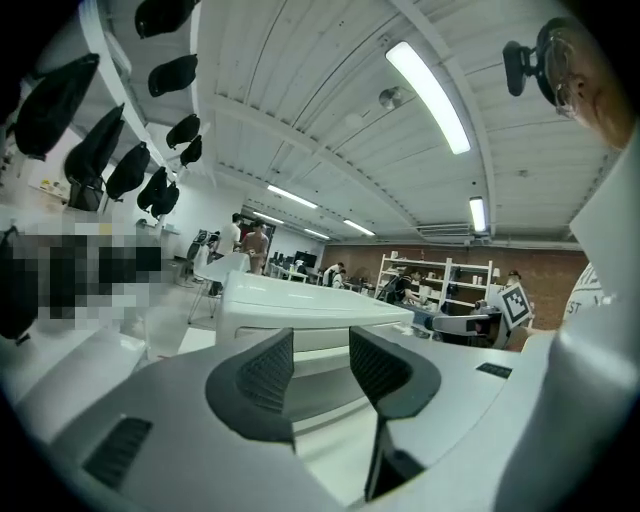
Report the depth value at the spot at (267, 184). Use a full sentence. The camera sees the spot at (267, 184) at a depth of 359 centimetres.
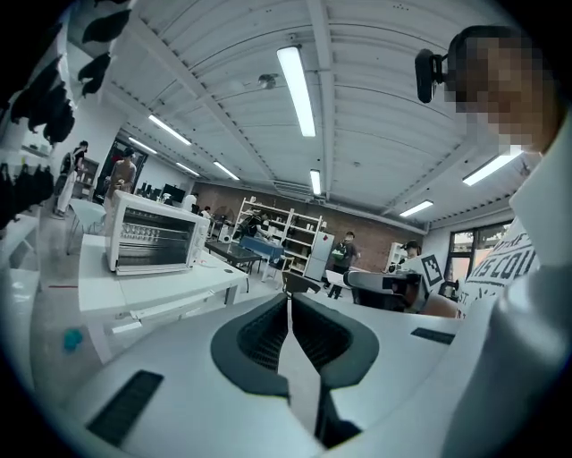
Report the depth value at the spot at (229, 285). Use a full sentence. The camera sees the spot at (229, 285) at a depth of 67 centimetres.
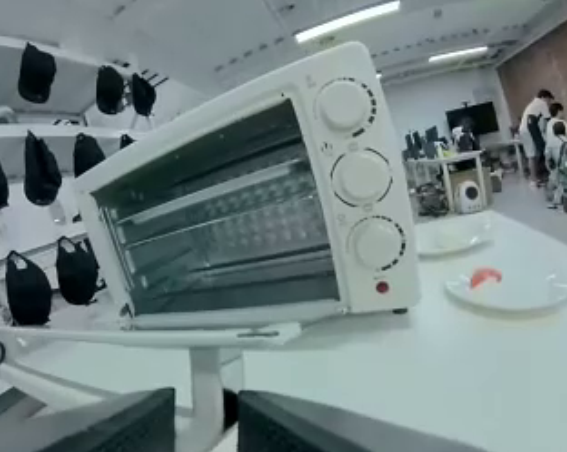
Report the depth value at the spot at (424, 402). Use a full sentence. The camera sees the spot at (424, 402) at a depth of 17 centimetres.
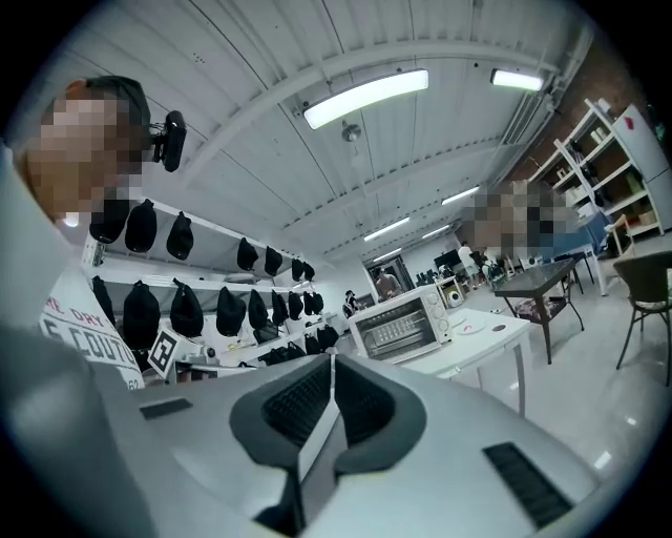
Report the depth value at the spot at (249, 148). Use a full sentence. The camera sees the spot at (249, 148) at a depth of 129 centimetres.
